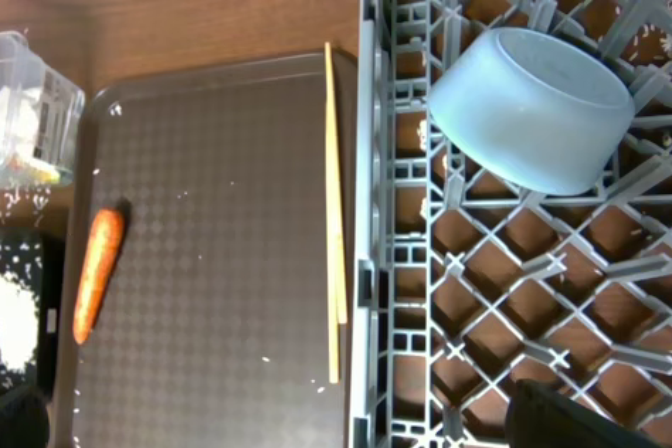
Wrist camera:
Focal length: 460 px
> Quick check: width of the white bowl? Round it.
4 in
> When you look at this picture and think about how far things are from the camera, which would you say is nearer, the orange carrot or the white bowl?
The white bowl
